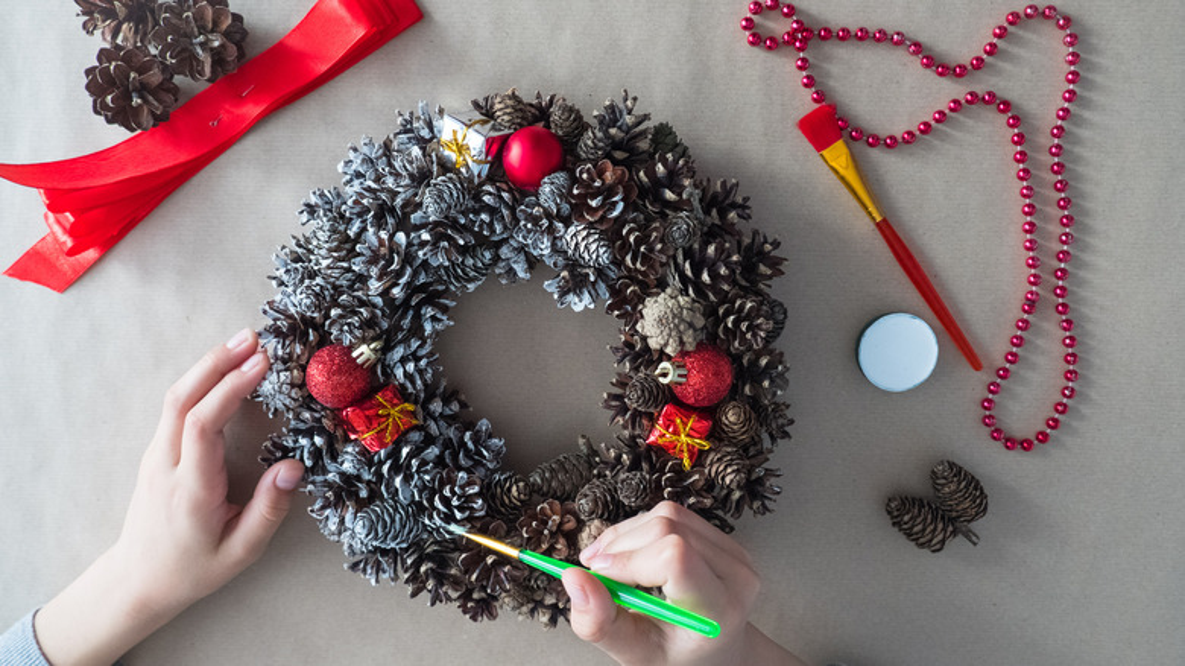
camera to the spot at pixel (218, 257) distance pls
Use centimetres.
55.5 cm
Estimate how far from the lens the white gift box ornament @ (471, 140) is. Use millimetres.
486 mm
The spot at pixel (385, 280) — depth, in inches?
19.1 in
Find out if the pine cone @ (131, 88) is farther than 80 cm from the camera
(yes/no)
no
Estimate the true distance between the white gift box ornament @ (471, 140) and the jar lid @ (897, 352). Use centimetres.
29.4 cm
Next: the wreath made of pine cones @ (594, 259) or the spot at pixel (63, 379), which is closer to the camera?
the wreath made of pine cones @ (594, 259)
